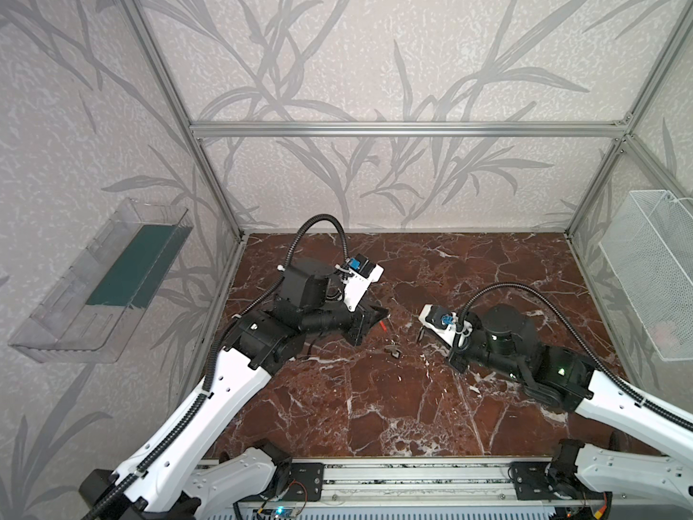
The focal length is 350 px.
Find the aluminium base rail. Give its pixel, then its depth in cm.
(473, 482), 76.0 cm
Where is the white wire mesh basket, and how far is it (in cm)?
(687, 309), 78.2 cm
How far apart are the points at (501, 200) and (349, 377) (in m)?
0.760
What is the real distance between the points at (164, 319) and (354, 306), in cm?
60.1
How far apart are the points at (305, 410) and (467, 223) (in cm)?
81.4
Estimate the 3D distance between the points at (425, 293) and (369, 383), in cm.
32.6
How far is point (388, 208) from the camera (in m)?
1.220
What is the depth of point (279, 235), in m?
1.248
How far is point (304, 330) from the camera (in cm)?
50.8
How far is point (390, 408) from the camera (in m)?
0.856
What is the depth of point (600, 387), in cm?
47.9
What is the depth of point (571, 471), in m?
0.634
